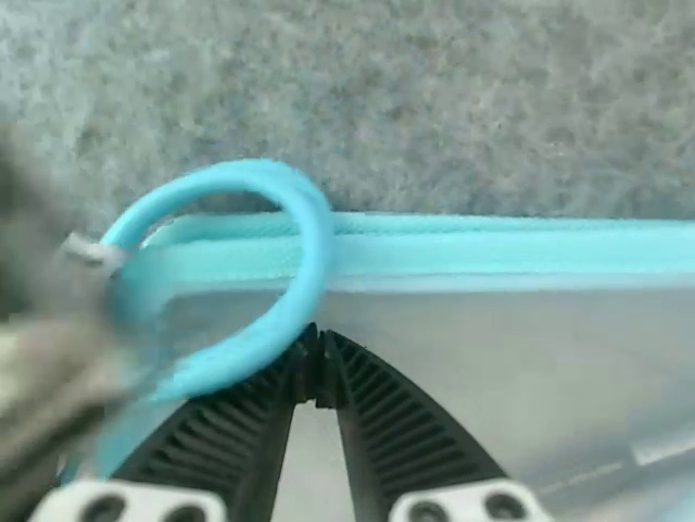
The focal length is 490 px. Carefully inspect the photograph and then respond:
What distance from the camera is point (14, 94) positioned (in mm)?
131

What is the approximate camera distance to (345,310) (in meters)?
0.138

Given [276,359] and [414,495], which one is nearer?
[414,495]

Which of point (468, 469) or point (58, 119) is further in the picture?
point (58, 119)

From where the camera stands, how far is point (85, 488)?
7.3 centimetres

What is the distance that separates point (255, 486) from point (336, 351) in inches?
1.49

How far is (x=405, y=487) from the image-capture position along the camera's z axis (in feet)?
0.268

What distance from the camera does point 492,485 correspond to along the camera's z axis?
7.9 cm

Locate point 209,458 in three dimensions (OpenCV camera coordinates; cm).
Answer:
(-2.5, 3.4, 8.4)

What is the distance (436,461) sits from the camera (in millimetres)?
86

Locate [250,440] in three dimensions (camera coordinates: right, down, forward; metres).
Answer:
(-0.019, 0.032, 0.089)

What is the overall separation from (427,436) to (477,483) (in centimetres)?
1.3

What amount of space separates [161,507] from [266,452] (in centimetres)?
2.2

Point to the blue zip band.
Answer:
(489, 248)

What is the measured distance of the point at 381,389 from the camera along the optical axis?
0.338ft

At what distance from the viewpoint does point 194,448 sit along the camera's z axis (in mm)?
85
